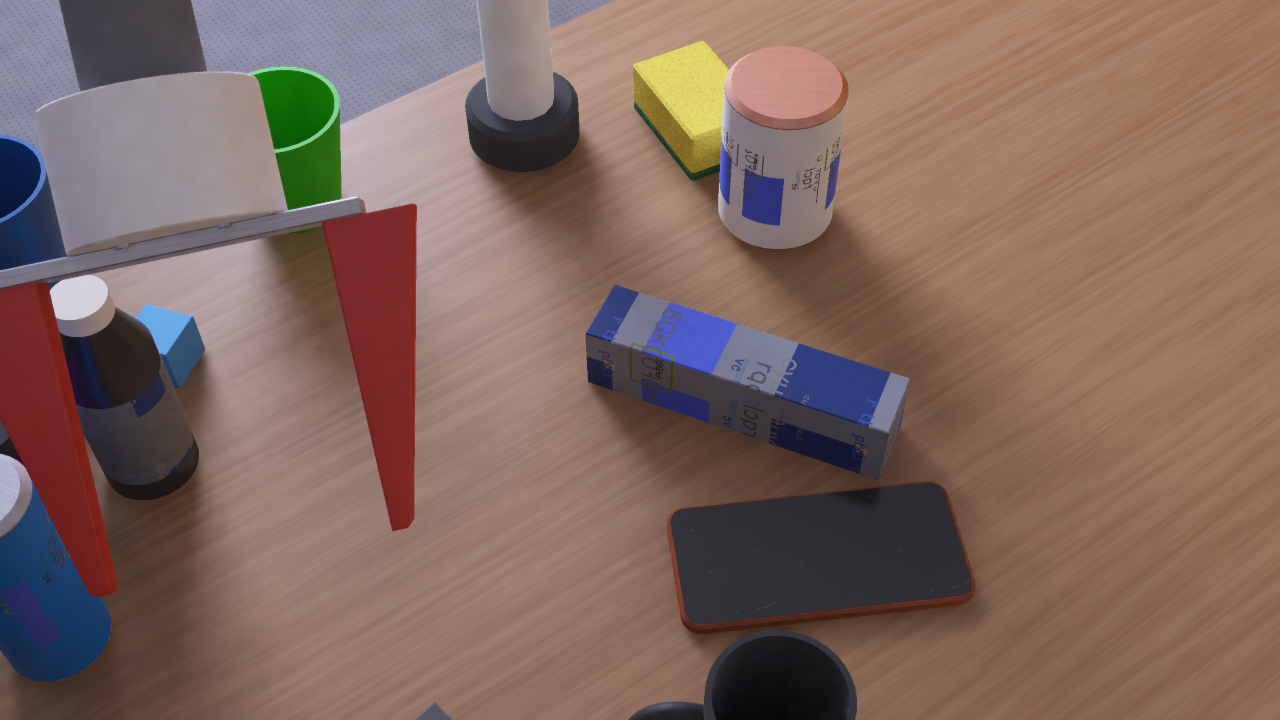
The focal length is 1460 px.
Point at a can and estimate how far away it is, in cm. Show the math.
Position in the image: (781, 146)
Opposite edges: (766, 248), (791, 47)
Apparent size = sqrt((791 - 766)^2 + (248 - 47)^2) = 203 px
Physical size ≈ 12.5 cm
Distance from the camera = focal length * physical size / apparent size = 1460 * 12.5 / 203 = 89.9 cm
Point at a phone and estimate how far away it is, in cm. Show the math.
Position in the image: (817, 557)
Opposite edges: (673, 572), (962, 540)
Apparent size = sqrt((962 - 673)^2 + (572 - 540)^2) = 291 px
Physical size ≈ 15.6 cm
Distance from the camera = focal length * physical size / apparent size = 1460 * 15.6 / 291 = 78.3 cm
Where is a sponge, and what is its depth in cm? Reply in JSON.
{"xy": [684, 105], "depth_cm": 96.3}
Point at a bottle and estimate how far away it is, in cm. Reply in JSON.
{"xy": [123, 393], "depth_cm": 74.8}
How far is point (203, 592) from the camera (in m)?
0.78
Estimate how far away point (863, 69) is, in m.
1.04
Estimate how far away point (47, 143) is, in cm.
46.9
